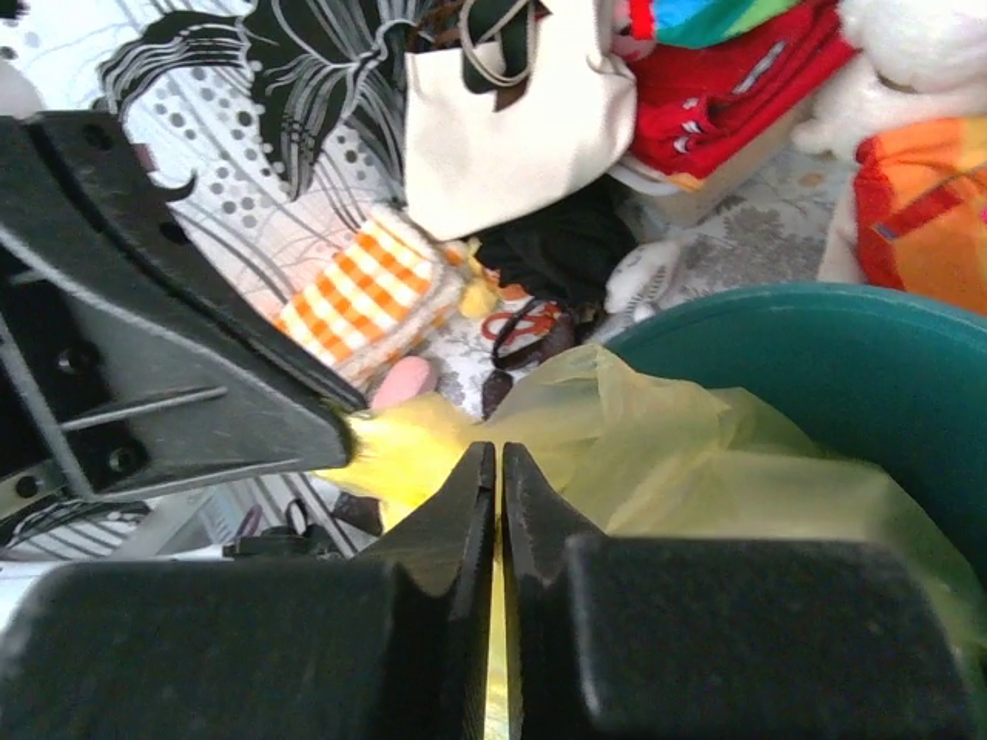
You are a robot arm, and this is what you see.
the teal bin near 879,370 separation from fingertips:
21.5 centimeters
